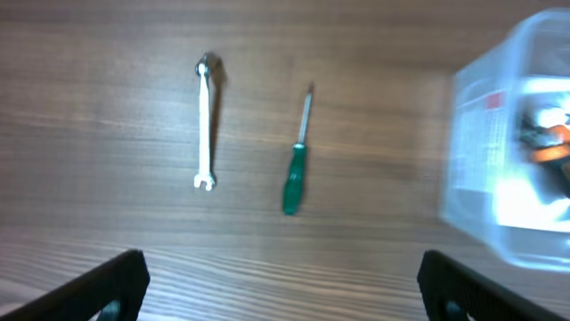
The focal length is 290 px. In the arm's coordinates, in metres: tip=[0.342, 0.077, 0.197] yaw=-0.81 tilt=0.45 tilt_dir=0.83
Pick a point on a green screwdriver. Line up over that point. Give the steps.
Green screwdriver: pixel (294, 184)
Where the gripper would land: (291, 194)
Gap right in the picture ≈ 0.003 m
Gap up in the picture ≈ 0.010 m
Picture right, in the arm's axes = (cos(yaw), sin(yaw)) = (cos(-0.81), sin(-0.81)) = (0.689, -0.724)
Picture up, in the arm's axes = (-sin(yaw), cos(yaw)) = (0.724, 0.689)
Move = gap right * picture right + gap up * picture up = 0.003 * (0.689, -0.724) + 0.010 * (0.724, 0.689) = (0.009, 0.005) m
Target = tip + move = (0.342, 0.077) + (0.009, 0.005) = (0.351, 0.082) m
Distance to move = sqrt(0.009^2 + 0.005^2) = 0.010 m
Lined up already (within 0.02 m)? 0.010 < 0.02, so yes
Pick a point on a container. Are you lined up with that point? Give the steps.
Container: pixel (525, 203)
Where the gripper would land: (291, 194)
Gap right in the picture ≈ 0.246 m
Gap up in the picture ≈ -0.009 m
Picture right, in the arm's axes = (cos(yaw), sin(yaw)) = (cos(-0.81), sin(-0.81)) = (0.689, -0.724)
Picture up, in the arm's axes = (-sin(yaw), cos(yaw)) = (0.724, 0.689)
Move = gap right * picture right + gap up * picture up = 0.246 * (0.689, -0.724) + (-0.009) * (0.724, 0.689) = (0.163, -0.184) m
Target = tip + move = (0.342, 0.077) + (0.163, -0.184) = (0.505, -0.107) m
Distance to move = sqrt(0.163^2 + (-0.184)^2) = 0.246 m
Lined up (within 0.02 m)? 0.246 >= 0.02, so no
